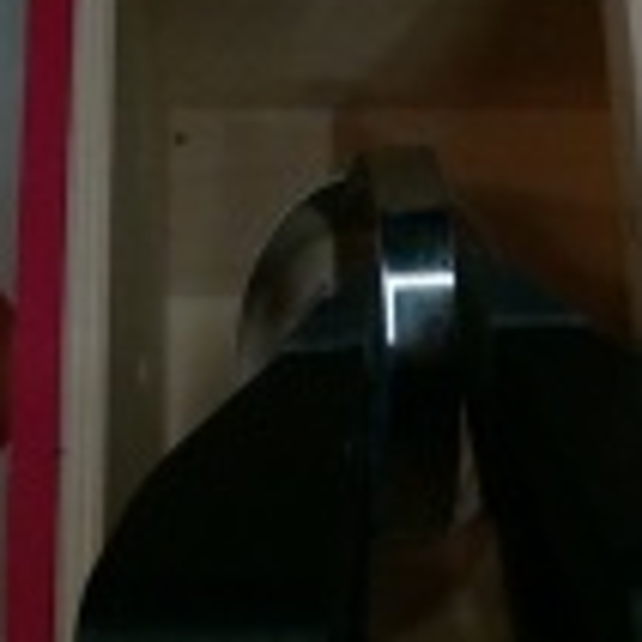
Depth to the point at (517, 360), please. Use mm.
106 millimeters
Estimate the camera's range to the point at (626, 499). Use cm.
8.1 centimeters
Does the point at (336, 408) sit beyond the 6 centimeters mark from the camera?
yes
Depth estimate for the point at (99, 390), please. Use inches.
4.6 inches
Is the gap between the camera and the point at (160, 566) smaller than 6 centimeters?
no
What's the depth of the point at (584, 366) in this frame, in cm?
10.2 centimeters
